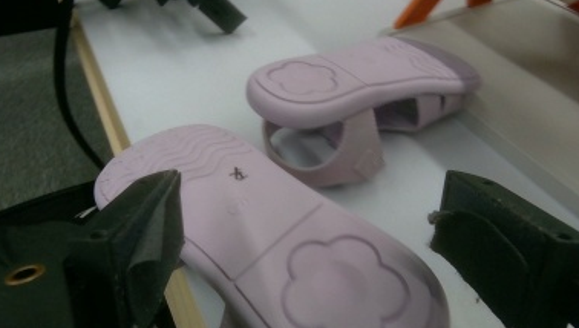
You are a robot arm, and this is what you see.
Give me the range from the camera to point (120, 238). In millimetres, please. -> That's 62 millimetres.
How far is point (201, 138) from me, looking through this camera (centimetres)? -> That's 18.7 centimetres.
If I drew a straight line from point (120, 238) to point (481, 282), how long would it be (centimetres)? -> Approximately 8.3 centimetres.
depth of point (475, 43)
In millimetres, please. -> Close to 323 millimetres.
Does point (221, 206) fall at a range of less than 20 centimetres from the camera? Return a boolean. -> True
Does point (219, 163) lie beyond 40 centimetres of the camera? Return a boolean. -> False
